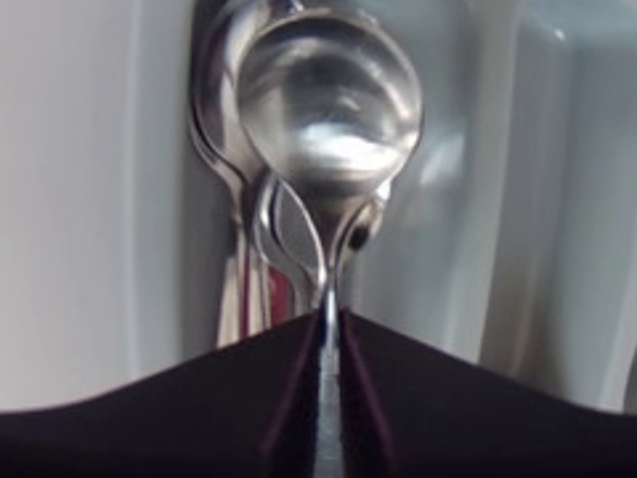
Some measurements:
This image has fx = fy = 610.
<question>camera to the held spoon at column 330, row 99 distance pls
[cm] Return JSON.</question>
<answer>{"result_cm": 10.5}</answer>
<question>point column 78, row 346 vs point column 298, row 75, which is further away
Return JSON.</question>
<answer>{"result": "point column 78, row 346"}</answer>
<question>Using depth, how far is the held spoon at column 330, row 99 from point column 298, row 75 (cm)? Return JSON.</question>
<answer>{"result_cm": 0.7}</answer>
